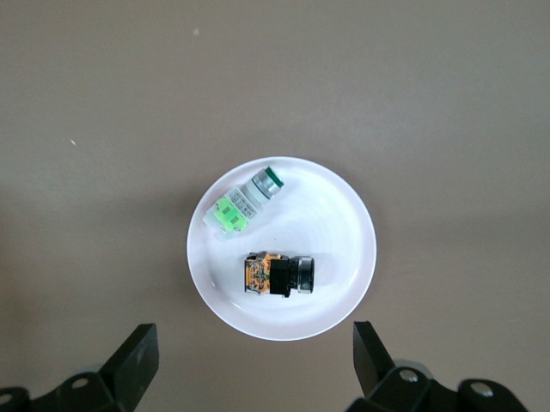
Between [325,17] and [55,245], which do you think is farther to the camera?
[55,245]

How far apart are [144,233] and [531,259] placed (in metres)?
0.396

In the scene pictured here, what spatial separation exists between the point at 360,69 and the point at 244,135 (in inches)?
5.01

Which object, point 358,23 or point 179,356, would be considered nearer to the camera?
point 358,23

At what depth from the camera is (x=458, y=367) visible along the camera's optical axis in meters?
0.350

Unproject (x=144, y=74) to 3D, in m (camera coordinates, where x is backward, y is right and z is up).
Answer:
(-0.327, -0.131, 0.132)

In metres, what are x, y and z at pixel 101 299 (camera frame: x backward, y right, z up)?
(-0.363, -0.193, -0.101)

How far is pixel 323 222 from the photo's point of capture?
13.18 inches

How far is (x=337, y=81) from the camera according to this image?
31.7 cm

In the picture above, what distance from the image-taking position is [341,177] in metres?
0.330

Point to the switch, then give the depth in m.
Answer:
(278, 275), 0.315 m

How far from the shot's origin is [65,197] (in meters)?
0.350

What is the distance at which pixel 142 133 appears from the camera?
33.5cm

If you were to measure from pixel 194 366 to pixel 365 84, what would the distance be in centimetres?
34.7

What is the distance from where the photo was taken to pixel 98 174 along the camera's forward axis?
0.344 metres

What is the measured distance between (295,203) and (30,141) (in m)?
0.283

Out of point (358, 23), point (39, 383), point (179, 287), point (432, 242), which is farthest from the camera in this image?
point (39, 383)

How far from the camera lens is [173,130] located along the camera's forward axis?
0.333 meters
